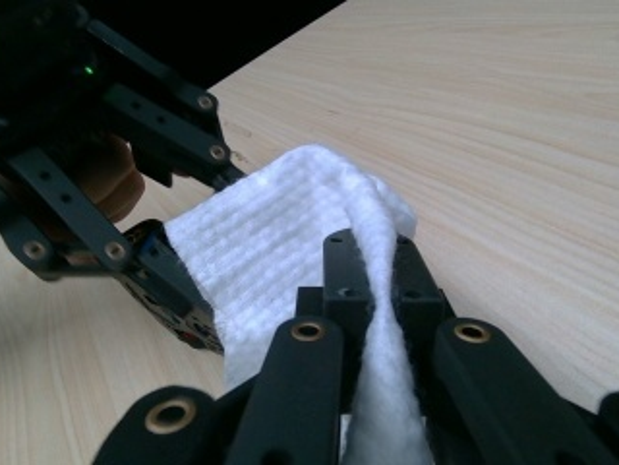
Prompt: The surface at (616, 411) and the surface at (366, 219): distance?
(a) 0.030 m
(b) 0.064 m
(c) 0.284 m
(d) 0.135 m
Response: (b)

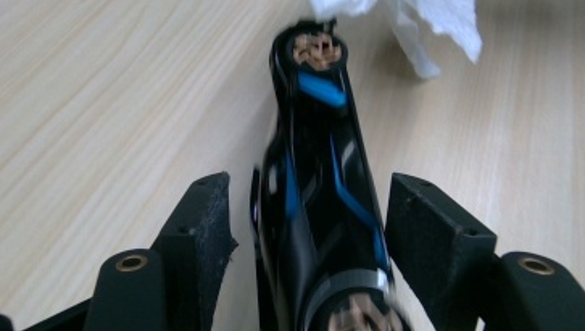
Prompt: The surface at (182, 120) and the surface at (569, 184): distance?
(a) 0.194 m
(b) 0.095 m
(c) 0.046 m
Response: (a)

